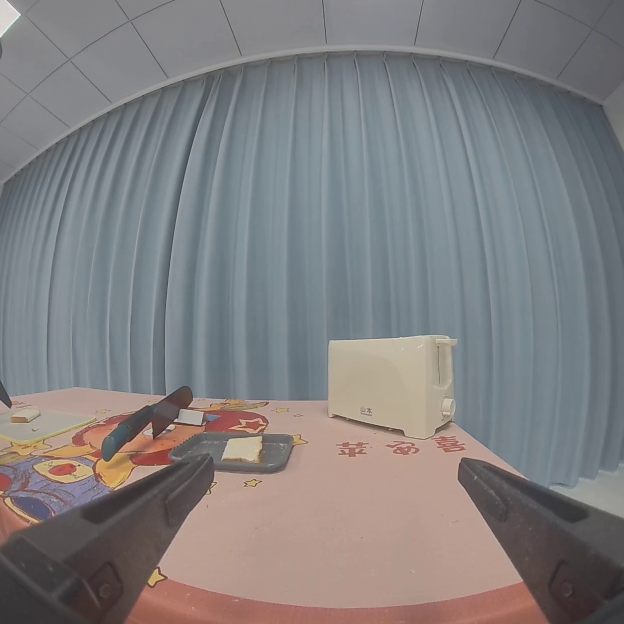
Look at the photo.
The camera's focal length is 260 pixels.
the grey plate located at (x=212, y=443) vs the cream toaster, which is further away
[A] the grey plate
[B] the cream toaster
[B] the cream toaster
Is the cream toaster's width under 0.21 meters?
[A] No
[B] Yes
[B] Yes
The cream toaster located at (x=386, y=381) from the grey plate located at (x=212, y=443), distance?
[A] 0.293 meters
[B] 0.593 meters
[A] 0.293 meters
